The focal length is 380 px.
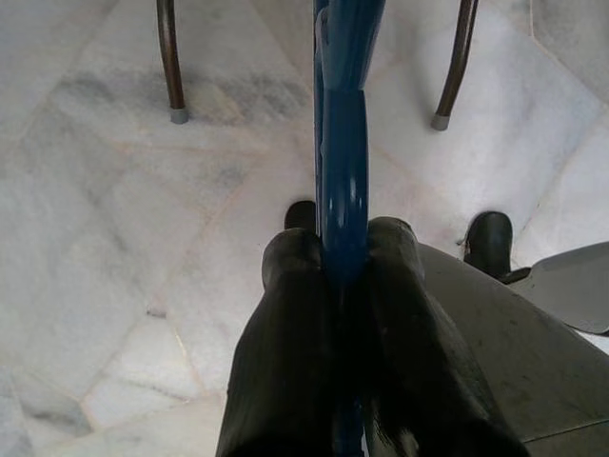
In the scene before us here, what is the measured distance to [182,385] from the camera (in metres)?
0.622

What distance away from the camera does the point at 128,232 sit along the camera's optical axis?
597 millimetres

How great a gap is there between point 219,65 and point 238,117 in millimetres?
83

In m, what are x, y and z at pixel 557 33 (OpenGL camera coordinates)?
(0.387, 0.302, -0.578)

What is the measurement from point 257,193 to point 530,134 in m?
0.438

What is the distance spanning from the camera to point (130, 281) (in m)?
0.605

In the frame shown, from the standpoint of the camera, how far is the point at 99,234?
59.8 centimetres

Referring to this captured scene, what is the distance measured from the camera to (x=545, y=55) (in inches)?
22.85

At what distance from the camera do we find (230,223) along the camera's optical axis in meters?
0.593

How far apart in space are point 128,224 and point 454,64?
1.778 ft

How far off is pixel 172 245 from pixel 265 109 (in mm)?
255

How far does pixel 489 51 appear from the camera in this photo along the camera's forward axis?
0.577 meters

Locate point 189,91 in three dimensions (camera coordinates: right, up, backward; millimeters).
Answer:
(-175, 211, -574)

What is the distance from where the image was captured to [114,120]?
1.901ft
